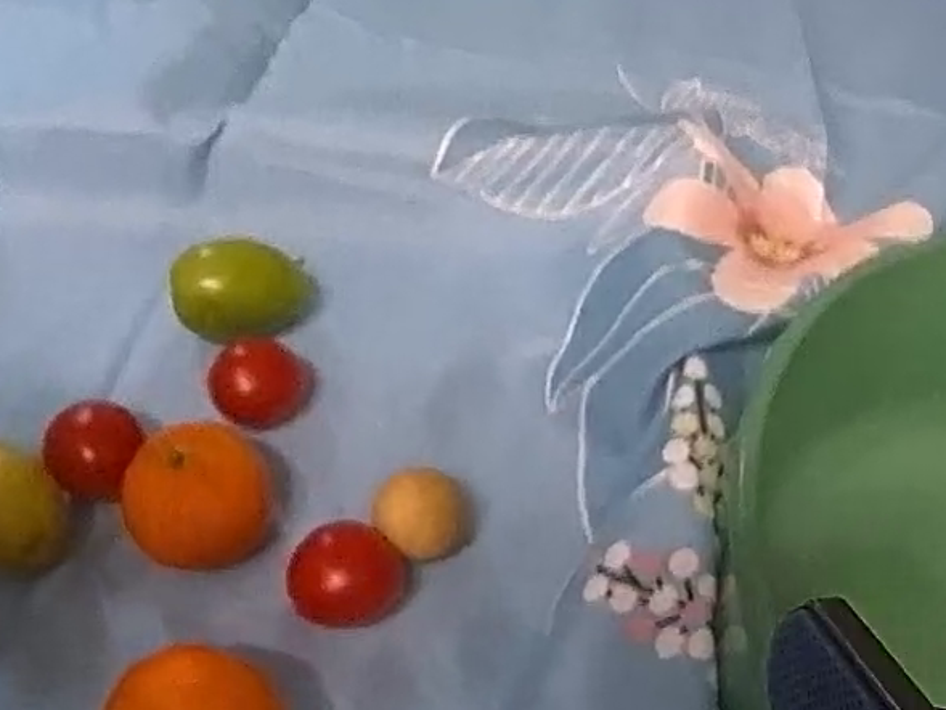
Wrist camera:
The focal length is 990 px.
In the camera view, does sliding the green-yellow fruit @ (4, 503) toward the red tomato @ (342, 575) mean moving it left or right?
Right
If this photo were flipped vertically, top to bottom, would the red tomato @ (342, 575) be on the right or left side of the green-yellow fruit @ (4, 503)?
Right
